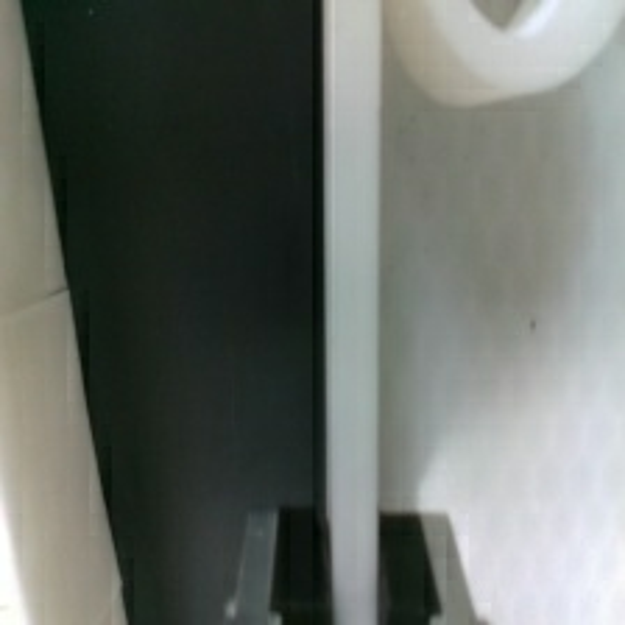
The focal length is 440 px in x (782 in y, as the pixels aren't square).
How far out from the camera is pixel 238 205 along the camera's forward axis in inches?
4.47

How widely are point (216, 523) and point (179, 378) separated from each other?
25mm

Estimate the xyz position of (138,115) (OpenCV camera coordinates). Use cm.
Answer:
(-4.6, -2.8, 11.3)

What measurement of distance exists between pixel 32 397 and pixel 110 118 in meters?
0.043

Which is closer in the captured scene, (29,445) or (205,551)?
(29,445)

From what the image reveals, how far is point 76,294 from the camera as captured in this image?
121 mm

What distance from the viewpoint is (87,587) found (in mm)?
115

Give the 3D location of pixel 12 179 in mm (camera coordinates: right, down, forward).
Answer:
(-75, -18, 108)

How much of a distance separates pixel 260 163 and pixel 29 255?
59mm

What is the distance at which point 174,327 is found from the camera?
11.9 cm

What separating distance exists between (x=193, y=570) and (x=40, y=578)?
0.038 m

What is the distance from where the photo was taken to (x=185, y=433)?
122mm

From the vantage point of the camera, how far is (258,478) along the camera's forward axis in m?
0.122

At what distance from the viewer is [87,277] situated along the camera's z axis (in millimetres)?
120

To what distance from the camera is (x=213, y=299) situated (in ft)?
0.384
